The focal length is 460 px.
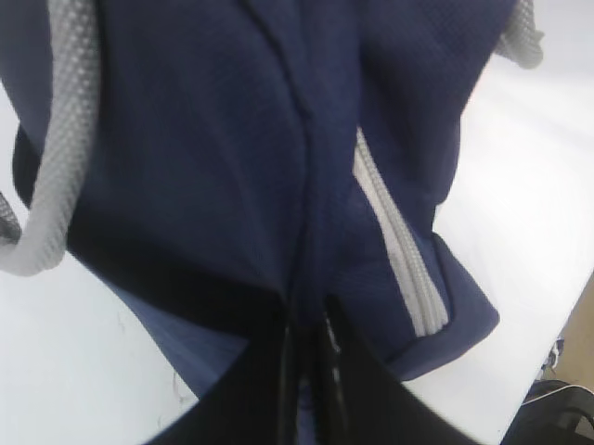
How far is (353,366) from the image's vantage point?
0.082m

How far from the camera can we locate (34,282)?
0.284m

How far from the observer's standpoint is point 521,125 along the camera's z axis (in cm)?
33.8

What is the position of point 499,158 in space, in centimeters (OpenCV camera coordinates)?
(14.3, -3.4, 32.5)

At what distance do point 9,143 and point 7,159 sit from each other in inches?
0.61

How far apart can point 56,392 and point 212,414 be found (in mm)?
235

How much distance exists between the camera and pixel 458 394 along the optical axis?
0.255 meters

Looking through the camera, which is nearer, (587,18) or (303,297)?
(303,297)

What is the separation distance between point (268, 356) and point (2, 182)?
0.307 meters

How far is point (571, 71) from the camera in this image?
1.194 feet

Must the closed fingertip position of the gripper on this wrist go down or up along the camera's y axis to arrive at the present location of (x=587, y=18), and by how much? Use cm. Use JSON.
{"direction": "up", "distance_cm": 19.4}

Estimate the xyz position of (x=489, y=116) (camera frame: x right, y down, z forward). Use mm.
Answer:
(144, -68, 343)

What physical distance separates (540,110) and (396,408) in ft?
1.111

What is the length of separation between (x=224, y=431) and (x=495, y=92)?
1.161ft

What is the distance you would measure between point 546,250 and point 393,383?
0.258 metres

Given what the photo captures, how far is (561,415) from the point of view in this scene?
2.612 feet

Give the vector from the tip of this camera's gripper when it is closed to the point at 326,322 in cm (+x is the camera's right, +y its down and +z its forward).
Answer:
(0.4, -0.7, -2.2)

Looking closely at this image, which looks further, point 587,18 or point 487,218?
point 587,18

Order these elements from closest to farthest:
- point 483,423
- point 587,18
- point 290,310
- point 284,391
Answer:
point 284,391, point 290,310, point 483,423, point 587,18

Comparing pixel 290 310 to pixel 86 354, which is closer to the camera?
pixel 290 310

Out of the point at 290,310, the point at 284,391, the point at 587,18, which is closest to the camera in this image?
the point at 284,391

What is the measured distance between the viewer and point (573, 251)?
0.293 meters

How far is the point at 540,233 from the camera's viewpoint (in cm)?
29.8

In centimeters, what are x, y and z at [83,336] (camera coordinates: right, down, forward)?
(-12.5, 7.5, 26.9)

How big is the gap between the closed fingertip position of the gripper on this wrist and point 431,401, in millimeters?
168

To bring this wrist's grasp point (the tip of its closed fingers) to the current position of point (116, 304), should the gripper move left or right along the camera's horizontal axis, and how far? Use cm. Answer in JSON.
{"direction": "left", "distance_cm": 11.1}

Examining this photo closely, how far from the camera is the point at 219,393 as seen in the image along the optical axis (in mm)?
74
